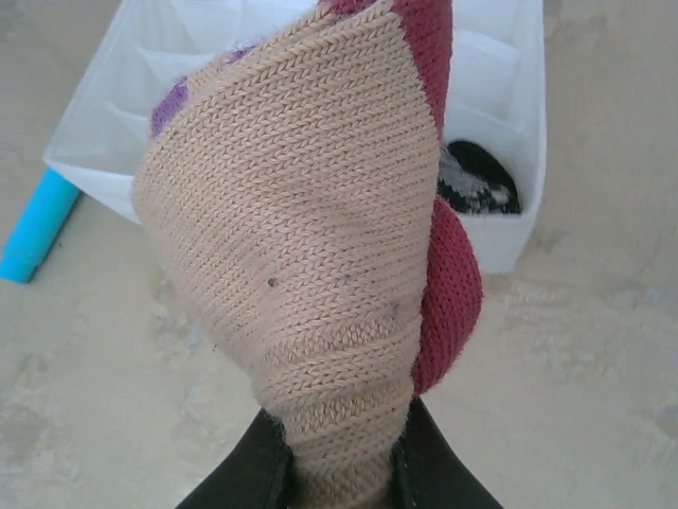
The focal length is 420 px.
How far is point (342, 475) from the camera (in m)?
0.063
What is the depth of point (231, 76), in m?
0.061
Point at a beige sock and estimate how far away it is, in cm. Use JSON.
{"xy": [306, 265], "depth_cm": 6.2}
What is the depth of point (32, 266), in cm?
38.4
